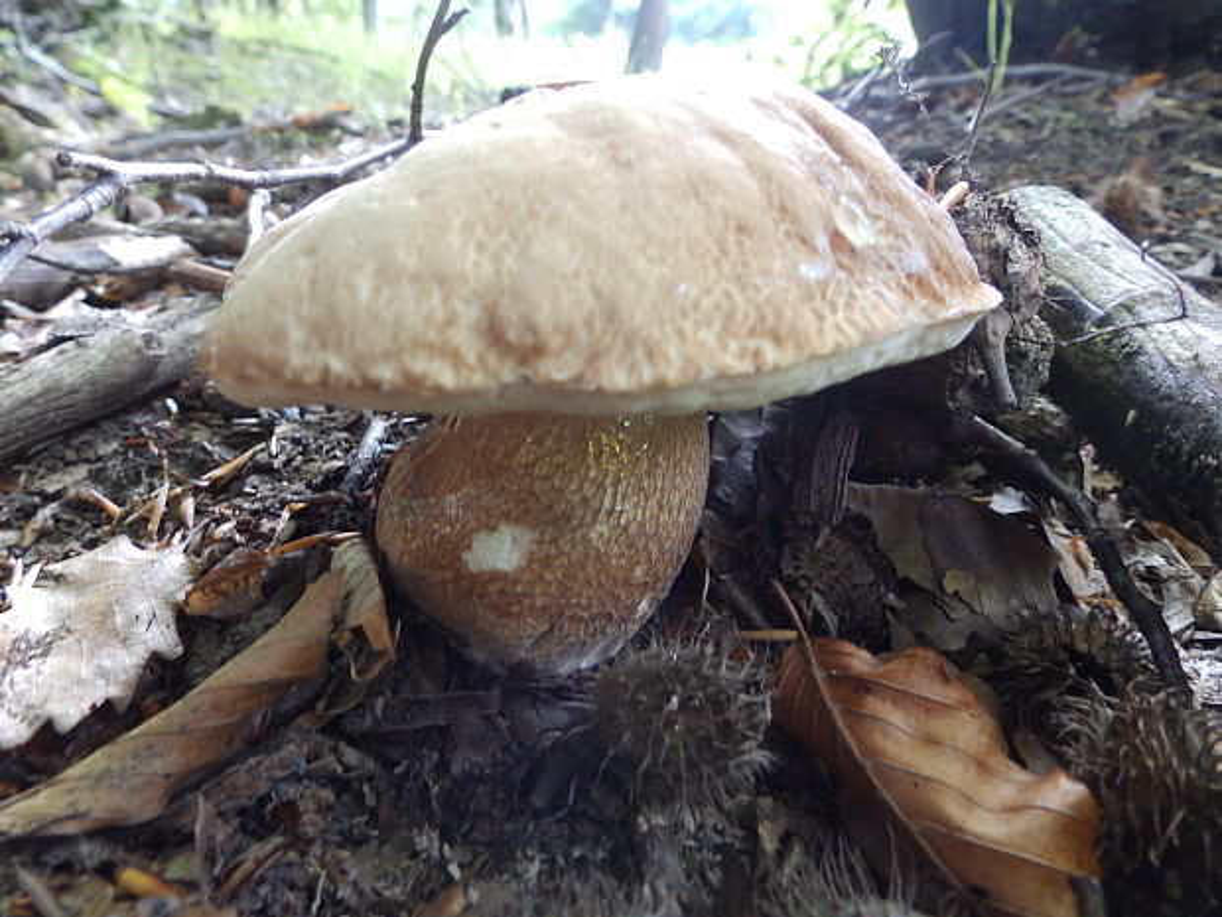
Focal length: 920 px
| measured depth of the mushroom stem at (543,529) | 15.6 cm |
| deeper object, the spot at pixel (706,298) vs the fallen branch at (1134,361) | The fallen branch at (1134,361) |
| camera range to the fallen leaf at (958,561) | 18.3 cm |
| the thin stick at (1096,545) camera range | 17.1 cm |
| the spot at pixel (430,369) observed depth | 11.1 cm |
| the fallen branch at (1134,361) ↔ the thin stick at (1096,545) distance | 4.3 cm |
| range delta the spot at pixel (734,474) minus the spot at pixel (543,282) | 9.2 cm |
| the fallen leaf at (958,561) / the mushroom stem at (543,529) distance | 8.5 cm |
